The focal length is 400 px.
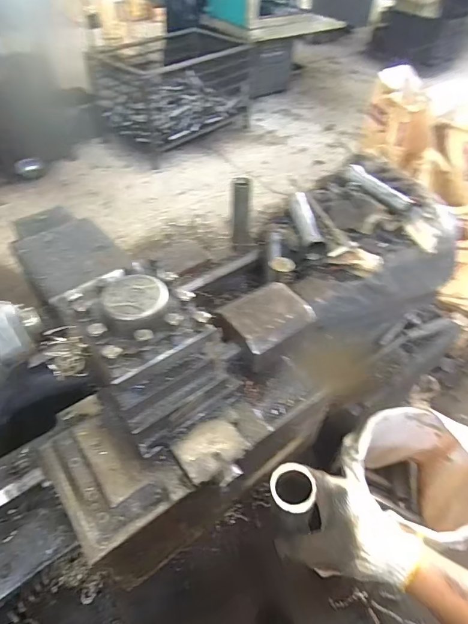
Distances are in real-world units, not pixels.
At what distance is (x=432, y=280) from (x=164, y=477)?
87.3 cm

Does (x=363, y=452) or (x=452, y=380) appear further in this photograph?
(x=452, y=380)

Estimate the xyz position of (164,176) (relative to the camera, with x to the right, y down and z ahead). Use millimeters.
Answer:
(-484, -941, 2743)

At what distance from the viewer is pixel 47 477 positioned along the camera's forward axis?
589 millimetres

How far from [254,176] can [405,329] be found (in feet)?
6.119

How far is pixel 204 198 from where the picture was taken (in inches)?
101.84

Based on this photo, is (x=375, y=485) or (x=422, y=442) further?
(x=375, y=485)

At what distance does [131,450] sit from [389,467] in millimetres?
965

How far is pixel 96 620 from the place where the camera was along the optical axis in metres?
1.114

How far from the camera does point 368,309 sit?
3.009 ft

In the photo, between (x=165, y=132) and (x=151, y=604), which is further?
(x=165, y=132)

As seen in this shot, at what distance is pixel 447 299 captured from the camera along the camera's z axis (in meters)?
1.402

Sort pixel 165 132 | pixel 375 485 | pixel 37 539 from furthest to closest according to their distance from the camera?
1. pixel 165 132
2. pixel 375 485
3. pixel 37 539

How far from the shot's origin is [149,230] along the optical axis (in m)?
2.360

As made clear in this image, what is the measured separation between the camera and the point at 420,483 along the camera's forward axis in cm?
119.2

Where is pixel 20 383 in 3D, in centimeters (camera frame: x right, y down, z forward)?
(-42.5, 14.1, 78.7)

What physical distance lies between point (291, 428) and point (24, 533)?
0.475 meters

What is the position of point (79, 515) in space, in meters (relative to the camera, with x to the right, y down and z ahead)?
(-0.212, 0.279, 0.544)

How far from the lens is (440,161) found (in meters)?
1.820

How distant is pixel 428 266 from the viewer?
39.24 inches

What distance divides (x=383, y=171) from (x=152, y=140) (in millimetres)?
1960

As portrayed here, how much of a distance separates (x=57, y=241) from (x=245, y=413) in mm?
537

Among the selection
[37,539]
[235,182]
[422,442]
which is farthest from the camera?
[422,442]
